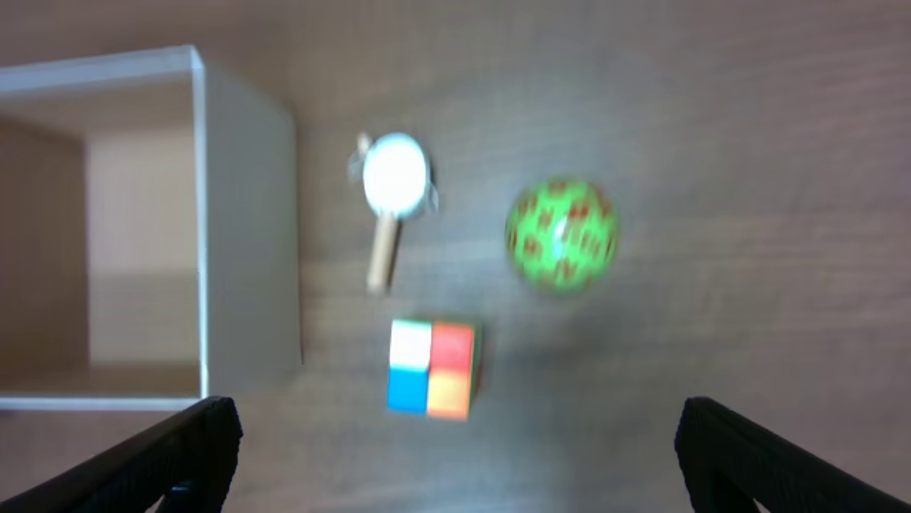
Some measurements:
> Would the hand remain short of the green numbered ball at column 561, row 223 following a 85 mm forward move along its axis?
Yes
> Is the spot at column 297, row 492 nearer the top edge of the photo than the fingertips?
No.
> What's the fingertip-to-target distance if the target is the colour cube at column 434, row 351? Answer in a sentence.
The colour cube at column 434, row 351 sits 177 mm from the gripper's fingertips.
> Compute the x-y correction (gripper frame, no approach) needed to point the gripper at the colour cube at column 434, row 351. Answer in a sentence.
The in-plane displacement from the gripper axis to the colour cube at column 434, row 351 amounts to 11 mm to the left and 92 mm down.
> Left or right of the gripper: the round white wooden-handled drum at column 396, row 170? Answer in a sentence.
From the hand's current position, the round white wooden-handled drum at column 396, row 170 is to the left.
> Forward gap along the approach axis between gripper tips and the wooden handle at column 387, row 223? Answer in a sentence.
Along the tool axis, the wooden handle at column 387, row 223 sits beyond the tool tip by 223 mm.
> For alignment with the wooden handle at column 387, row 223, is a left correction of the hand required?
Yes
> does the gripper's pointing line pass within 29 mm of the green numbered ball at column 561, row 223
No
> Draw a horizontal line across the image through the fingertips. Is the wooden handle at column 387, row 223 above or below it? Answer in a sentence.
The wooden handle at column 387, row 223 appears above the fingertips in the image.
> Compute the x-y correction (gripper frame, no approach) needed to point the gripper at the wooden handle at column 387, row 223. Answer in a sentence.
To center the wooden handle at column 387, row 223 on the tool axis, the gripper moves 45 mm to the left and 40 mm down.
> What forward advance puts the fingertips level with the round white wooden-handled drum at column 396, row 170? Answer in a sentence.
Only counting the approach direction, the round white wooden-handled drum at column 396, row 170 is forward of the fingertip plane by 238 mm.
